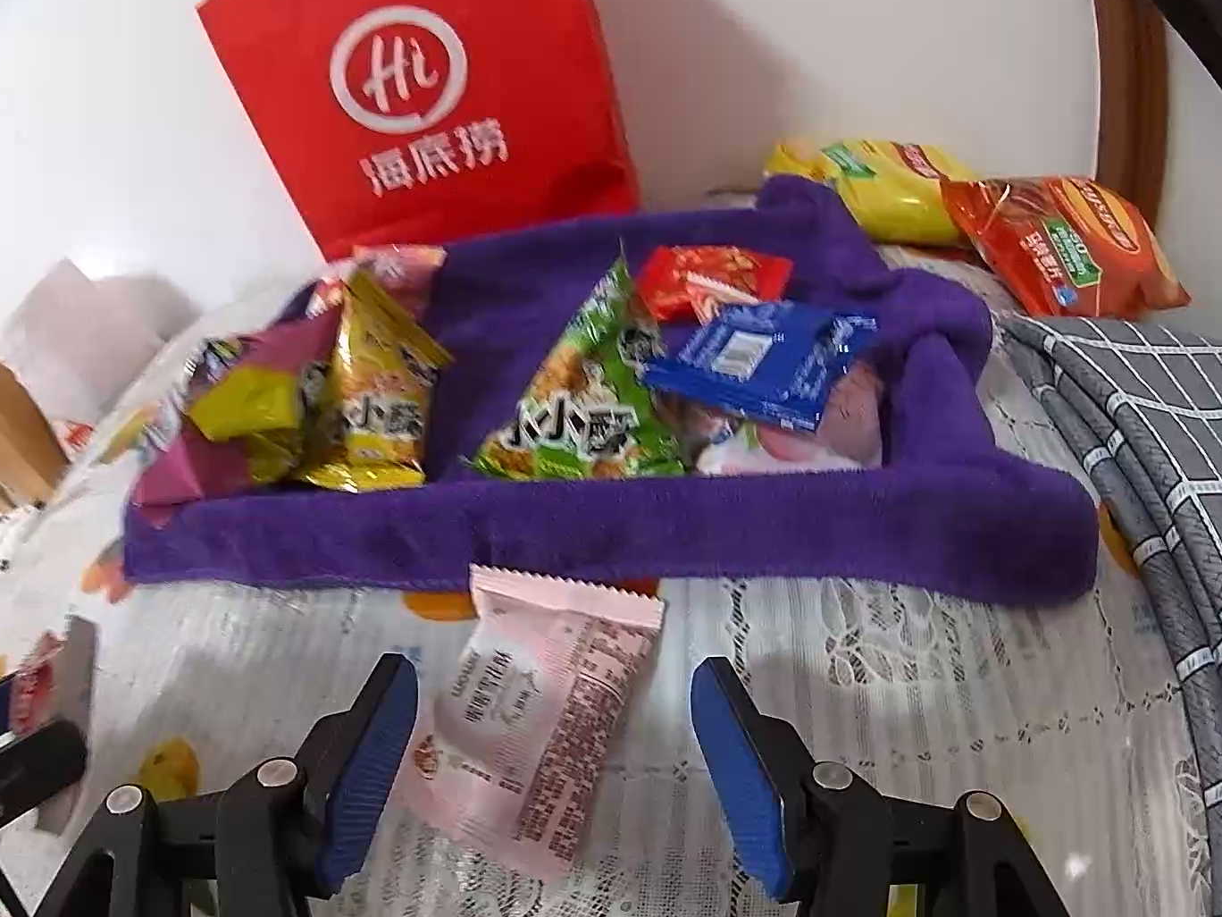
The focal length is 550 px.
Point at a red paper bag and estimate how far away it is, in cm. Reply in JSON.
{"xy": [421, 79], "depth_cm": 23.3}
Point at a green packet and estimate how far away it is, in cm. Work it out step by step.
Pixel: (585, 417)
Endpoints: (545, 359), (680, 456)
Apparent size = √((680 - 545)² + (456 - 359)²) = 166 px
Physical size ≈ 4.8 cm
Distance = focal length · physical size / apparent size = 550 · 4.8 / 166 = 15.9 cm
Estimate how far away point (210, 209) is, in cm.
41.1
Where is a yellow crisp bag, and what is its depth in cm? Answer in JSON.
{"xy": [387, 361], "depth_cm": 20.0}
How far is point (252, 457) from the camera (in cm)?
19.5
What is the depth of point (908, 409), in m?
0.15
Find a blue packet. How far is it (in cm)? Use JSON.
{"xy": [764, 361], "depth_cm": 14.0}
